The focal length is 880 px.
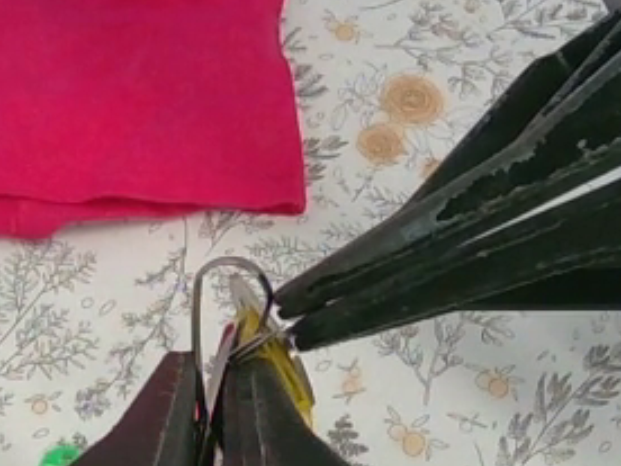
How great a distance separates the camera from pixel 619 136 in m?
0.116

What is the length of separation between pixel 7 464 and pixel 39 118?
0.638ft

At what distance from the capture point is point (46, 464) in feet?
1.377

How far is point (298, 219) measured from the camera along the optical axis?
1.665 feet

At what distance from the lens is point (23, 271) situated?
0.468 meters

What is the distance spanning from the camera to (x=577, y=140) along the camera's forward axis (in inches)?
4.63

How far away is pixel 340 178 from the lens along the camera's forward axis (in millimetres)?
524

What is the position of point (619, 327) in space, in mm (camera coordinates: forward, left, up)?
(501, -171, -53)

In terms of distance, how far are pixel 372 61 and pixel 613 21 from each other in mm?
418

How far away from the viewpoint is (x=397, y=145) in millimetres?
542

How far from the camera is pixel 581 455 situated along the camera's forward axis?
0.462 metres

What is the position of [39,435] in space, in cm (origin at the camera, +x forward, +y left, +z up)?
(42.6, 13.7, -10.2)

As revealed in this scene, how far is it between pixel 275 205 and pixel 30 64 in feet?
0.555

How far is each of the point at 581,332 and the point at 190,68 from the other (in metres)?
0.270

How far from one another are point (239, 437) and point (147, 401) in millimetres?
18

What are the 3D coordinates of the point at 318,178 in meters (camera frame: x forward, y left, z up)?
(0.522, -0.003, 0.031)

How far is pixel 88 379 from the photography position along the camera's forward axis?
1.458 ft

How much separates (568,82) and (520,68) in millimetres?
438
